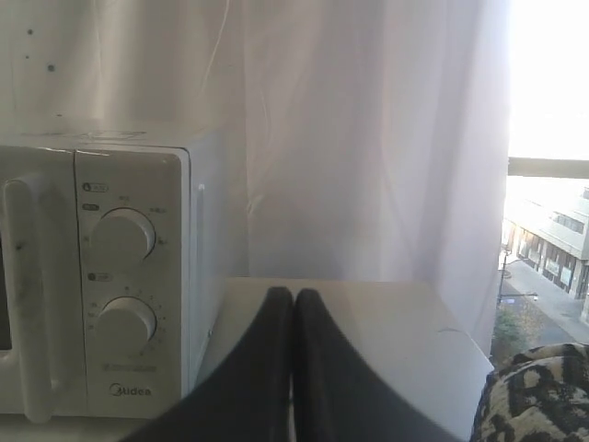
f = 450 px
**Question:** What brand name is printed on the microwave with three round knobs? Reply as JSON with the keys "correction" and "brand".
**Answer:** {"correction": "The microwave has two round knobs, not three.", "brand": "Midea"}

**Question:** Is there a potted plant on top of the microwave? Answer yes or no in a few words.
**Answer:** No, there isn't one.

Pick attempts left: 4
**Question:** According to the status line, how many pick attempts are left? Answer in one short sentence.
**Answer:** There are 4 pick attempts left.

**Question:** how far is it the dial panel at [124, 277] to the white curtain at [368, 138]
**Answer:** Around 42.8cm.

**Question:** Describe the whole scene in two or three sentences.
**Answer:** A white microwave with two round knobs stands on the left, beside a pale flat surface and in front of a sheer whitish curtain. On the right, a window looks out over a street and a building, with a dark and tan patterned fabric item in the lower corner. A dark shape, likely part of the gripper, rises from the bottom center.

